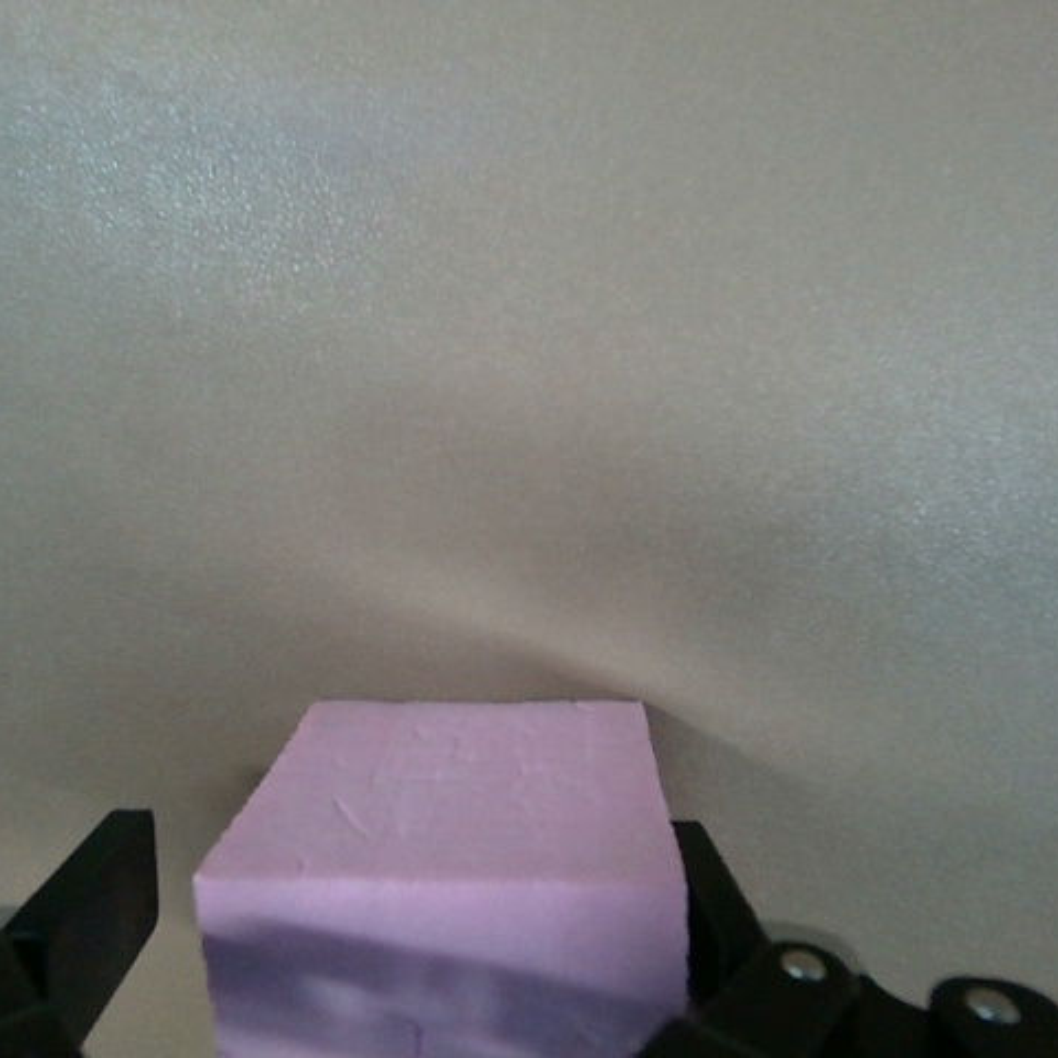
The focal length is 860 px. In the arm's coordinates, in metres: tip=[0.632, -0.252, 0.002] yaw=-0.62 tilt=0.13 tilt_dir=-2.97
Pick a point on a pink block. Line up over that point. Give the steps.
Pink block: at (446, 880)
Going straight down, the gripper lands at: (413, 838)
Gap right in the image ≈ 0.014 m
Gap up in the image ≈ 0.031 m (measured in the arm's xy plane; from this camera angle, the point appears below the landing spot)
Image right, in the arm's axes = (cos(yaw), sin(yaw)) = (cos(-0.62), sin(-0.62)) = (0.814, -0.581)
Image up, in the arm's axes = (-sin(yaw), cos(yaw)) = (0.581, 0.814)
Move = gap right × image right + gap up × image up = 0.014 × (0.814, -0.581) + 0.031 × (0.581, 0.814) = (0.029, 0.017) m
Target = tip + move = (0.632, -0.252) + (0.029, 0.017) = (0.661, -0.235) m
Distance to move = √(0.029² + 0.017²) = 0.034 m
Lined up before moving (within 0.02 m)? 0.034 ≥ 0.02, so no
